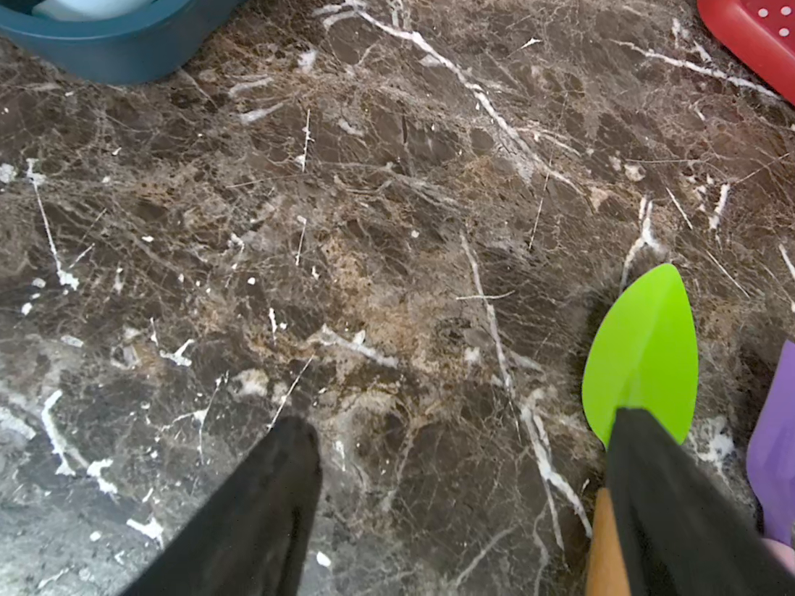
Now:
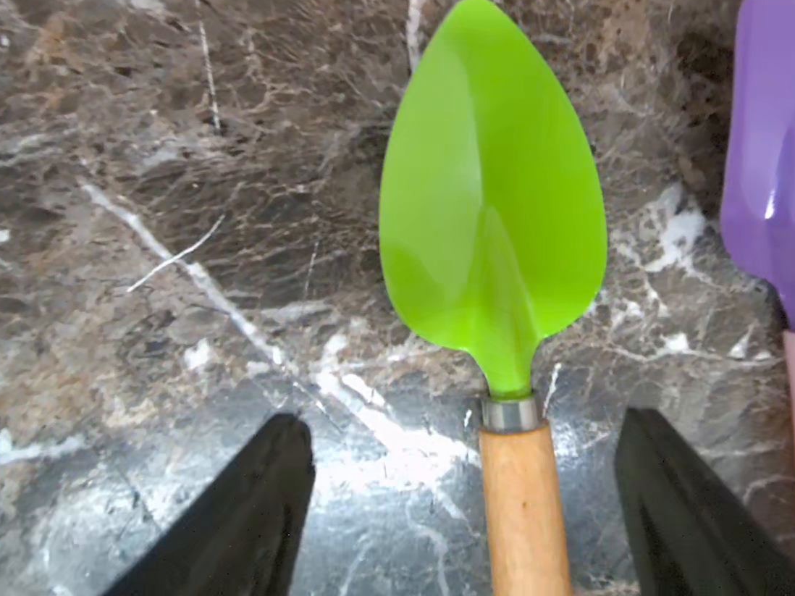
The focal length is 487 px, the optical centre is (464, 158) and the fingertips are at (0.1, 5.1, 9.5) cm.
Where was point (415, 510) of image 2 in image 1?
[539, 525]
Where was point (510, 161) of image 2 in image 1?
[658, 354]
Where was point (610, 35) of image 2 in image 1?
[712, 320]
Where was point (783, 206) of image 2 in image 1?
[773, 464]
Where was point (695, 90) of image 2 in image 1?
[744, 373]
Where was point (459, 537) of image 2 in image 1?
[556, 560]
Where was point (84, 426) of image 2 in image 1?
[400, 355]
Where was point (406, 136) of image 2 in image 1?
[621, 308]
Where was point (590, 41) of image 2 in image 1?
[703, 316]
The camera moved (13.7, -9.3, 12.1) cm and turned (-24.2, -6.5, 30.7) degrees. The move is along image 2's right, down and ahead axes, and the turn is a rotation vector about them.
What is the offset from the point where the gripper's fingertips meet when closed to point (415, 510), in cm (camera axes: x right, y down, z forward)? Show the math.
In image 1: (539, 525)
Lens distortion: small
Corrected for the turn = (539, 525) rotated by (24.2, 6.5, -30.7) degrees = (684, 198)
Parallax in y = 198 - 510 = -312 px
Pixels from centre = 198 - 158 = 40 px
Depth = (focal length * move down - pixels from centre * move ahead) / parallax = (487 * (-9.3) - 40 * 12.1) / (-312) = (-4529.1 - 484) / (-312) = -5013.1 / (-312) = 16.1 cm
Right of the camera ≈ -1.6 cm
Down from the camera ≈ 10.9 cm
Offset = (right, down, depth) - fingertips = (-1.6, 10.9, 16.1) - (0.1, 5.1, 9.5) = (-1.7, 5.8, 6.6) cm
Between the fingers? no
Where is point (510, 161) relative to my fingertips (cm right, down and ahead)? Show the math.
In image 1: (658, 354)
Lens distortion: small
Corrected for the turn = (658, 354) rotated by (24.2, 6.5, -30.7) degrees = (738, 10)
Parallax in x = 738 - 510 = 228 px
Pixels from centre = 738 - 464 = 274 px
Depth = (focal length * move right - pixels from centre * move ahead) / parallax = (487 * 13.7 - 274 * 12.1) / 228 = (6671.9 - 3315.4) / 228 = 3356.5 / 228 = 14.7 cm
Right of the camera = (x - centre x) * depth / focal length = (510 - 464) * 14.7 / 487 = 1.4 cm
Down from the camera = (y - centre y) * depth / focal length = (161 - 158) * 14.7 / 487 = 0.1 cm
Offset = (right, down, depth) - fingertips = (1.4, 0.1, 14.7) - (0.1, 5.1, 9.5) = (1.3, -5.0, 5.2) cm
Between the fingers? no
